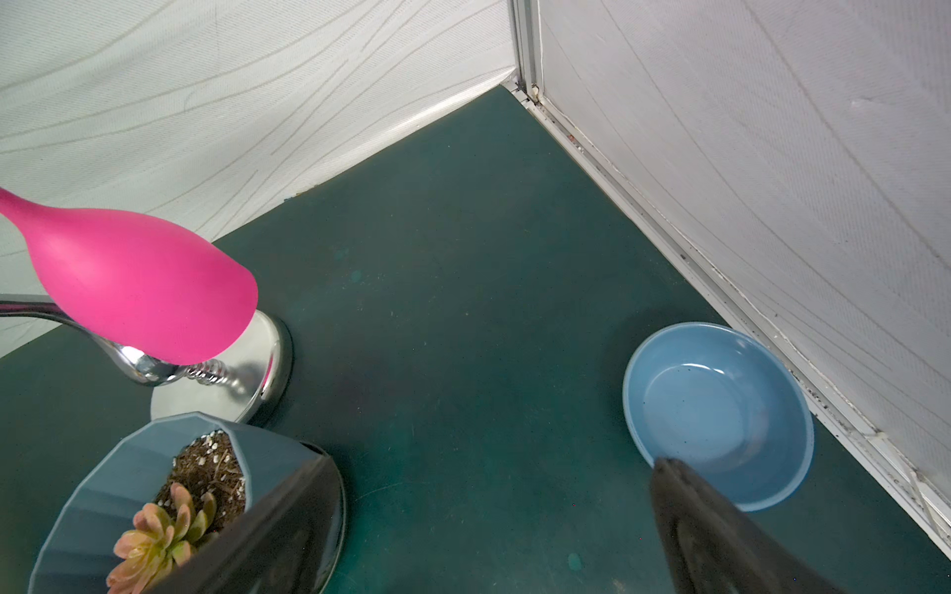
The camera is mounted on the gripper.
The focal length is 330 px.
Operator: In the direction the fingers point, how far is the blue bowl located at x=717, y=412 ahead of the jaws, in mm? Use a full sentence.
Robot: Along the gripper's pointing direction, the blue bowl located at x=717, y=412 lies ahead of the fingertips by 140 millimetres.
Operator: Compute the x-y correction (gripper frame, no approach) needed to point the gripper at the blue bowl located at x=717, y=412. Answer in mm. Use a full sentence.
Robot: To line the gripper up with the blue bowl located at x=717, y=412 in its own frame, it should move 186 millimetres right and 112 millimetres down.
